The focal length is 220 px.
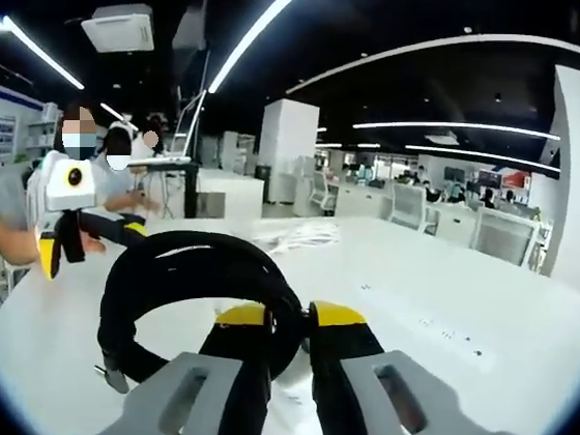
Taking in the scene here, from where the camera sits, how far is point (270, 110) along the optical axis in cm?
491.7

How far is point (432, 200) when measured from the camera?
2.485 m

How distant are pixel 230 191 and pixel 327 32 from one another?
7.678 ft

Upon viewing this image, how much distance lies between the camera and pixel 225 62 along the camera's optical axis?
2.840m

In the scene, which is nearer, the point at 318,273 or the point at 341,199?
the point at 318,273

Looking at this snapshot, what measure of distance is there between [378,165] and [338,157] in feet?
3.303

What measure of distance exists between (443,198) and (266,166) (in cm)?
375.2

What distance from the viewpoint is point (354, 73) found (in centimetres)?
294.1

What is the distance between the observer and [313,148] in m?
4.986

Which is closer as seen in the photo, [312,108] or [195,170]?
[195,170]

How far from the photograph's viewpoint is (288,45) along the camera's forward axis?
8.095 feet

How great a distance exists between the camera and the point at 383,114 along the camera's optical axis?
4259 mm

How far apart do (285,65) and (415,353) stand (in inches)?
159.72

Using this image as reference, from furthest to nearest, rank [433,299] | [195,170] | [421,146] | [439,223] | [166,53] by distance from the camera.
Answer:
[421,146], [166,53], [439,223], [195,170], [433,299]

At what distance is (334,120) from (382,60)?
104.18 inches

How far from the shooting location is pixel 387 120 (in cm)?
423.7

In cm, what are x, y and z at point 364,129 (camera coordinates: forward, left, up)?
(472.6, -177.1, 208.1)

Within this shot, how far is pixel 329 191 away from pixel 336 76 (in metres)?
2.067

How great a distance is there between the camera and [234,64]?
321.3 cm

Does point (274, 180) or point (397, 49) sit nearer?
point (397, 49)

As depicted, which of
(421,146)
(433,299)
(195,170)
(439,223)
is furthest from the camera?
(421,146)

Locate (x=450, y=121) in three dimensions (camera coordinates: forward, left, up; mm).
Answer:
(3333, -3339, 1958)

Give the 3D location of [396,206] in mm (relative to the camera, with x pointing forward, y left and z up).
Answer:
(2222, -1173, 112)
